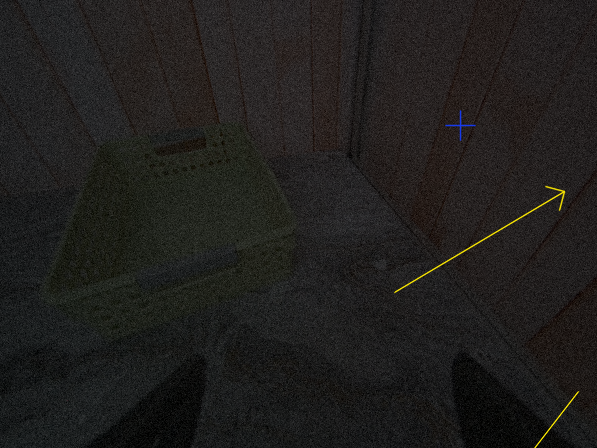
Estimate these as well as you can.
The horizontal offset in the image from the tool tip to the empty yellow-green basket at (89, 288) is 186 millimetres to the left.
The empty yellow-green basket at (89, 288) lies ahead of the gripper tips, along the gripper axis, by 96 millimetres.
